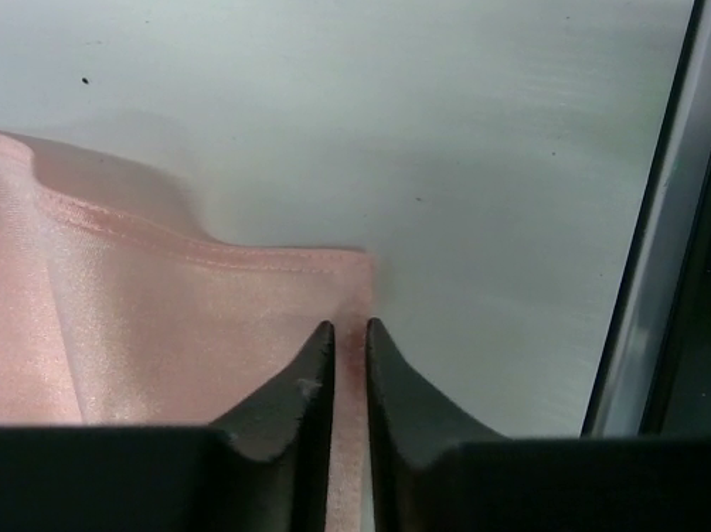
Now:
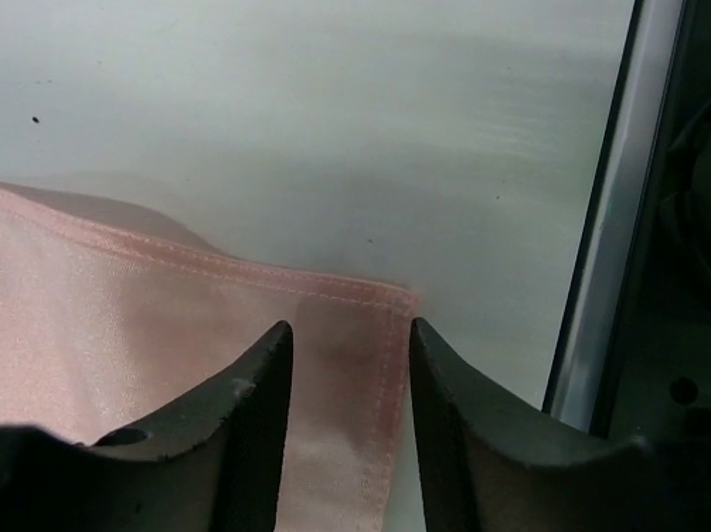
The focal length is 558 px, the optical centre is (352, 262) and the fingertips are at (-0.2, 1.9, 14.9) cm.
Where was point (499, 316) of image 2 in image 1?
[552, 277]
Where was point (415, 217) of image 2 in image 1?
[463, 176]
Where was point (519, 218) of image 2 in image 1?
[576, 175]
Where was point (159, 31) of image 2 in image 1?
out of view
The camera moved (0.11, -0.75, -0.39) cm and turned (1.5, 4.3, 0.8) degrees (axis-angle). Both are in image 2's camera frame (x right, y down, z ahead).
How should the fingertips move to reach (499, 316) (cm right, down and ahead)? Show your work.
In image 1: (552, 277)
Lens distortion: small
With the camera's turn undone = (552, 277) rotated by (-1.5, -4.3, -0.8) degrees = (506, 289)
Shift in y = 289 - 316 = -27 px
Pixels from centre = 289 - 262 = 27 px
Depth = (focal length * move down - pixels from centre * move ahead) / shift = (558 * (-0.75) - 27 * (-0.39)) / (-27) = (-418.5 - (-10.53)) / (-27) = -407.97 / (-27) = 15.1 cm
Right of the camera = (x - centre x) * depth / focal length = (499 - 352) * 15.1 / 558 = 4.0 cm
Down from the camera = (y - centre y) * depth / focal length = (316 - 262) * 15.1 / 558 = 1.5 cm
Offset = (right, down, depth) - fingertips = (4.0, 1.5, 15.1) - (-0.2, 1.9, 14.9) = (4.2, -0.4, 0.2) cm
Is that point where the fingertips would close? maybe
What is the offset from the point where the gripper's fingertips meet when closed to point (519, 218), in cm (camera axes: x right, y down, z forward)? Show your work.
In image 1: (576, 175)
Lens distortion: small
With the camera's turn undone = (576, 175) rotated by (-1.5, -4.3, -0.8) degrees = (527, 189)
Shift in y = 189 - 218 = -29 px
Pixels from centre = 189 - 262 = -73 px
Depth = (focal length * move down - pixels from centre * move ahead) / shift = (558 * (-0.75) - (-73) * (-0.39)) / (-29) = (-418.5 - 28.47) / (-29) = -446.97 / (-29) = 15.4 cm
Right of the camera = (x - centre x) * depth / focal length = (519 - 352) * 15.4 / 558 = 4.6 cm
Down from the camera = (y - centre y) * depth / focal length = (218 - 262) * 15.4 / 558 = -1.2 cm
Offset = (right, down, depth) - fingertips = (4.6, -1.2, 15.4) - (-0.2, 1.9, 14.9) = (4.8, -3.1, 0.5) cm
Is that point where the fingertips would close? no
